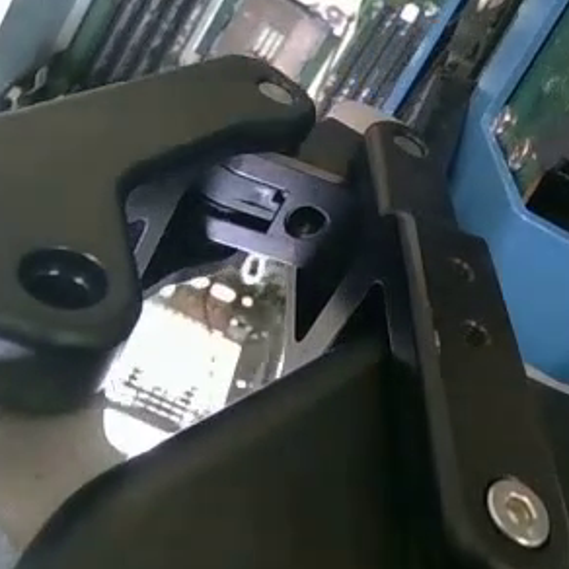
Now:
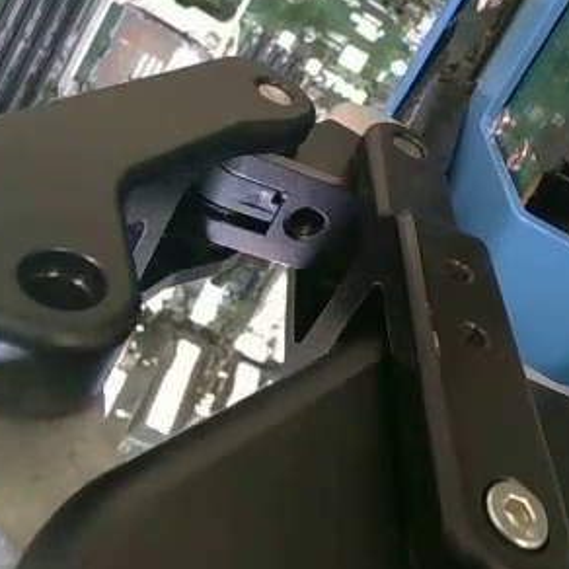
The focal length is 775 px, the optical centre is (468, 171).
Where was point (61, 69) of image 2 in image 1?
[183, 42]
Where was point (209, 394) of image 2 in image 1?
hidden
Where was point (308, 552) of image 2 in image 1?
on the gripper
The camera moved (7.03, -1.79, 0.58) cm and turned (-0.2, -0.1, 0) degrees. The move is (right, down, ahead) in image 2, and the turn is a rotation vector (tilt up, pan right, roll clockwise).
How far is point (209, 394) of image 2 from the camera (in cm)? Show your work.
Same point in image 1: hidden, so can't triangulate
Estimated depth ~ 47.3 cm
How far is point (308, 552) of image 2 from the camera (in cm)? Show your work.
Same point in image 1: it moves with the camera, so can't triangulate
Estimated depth ~ 6.2 cm
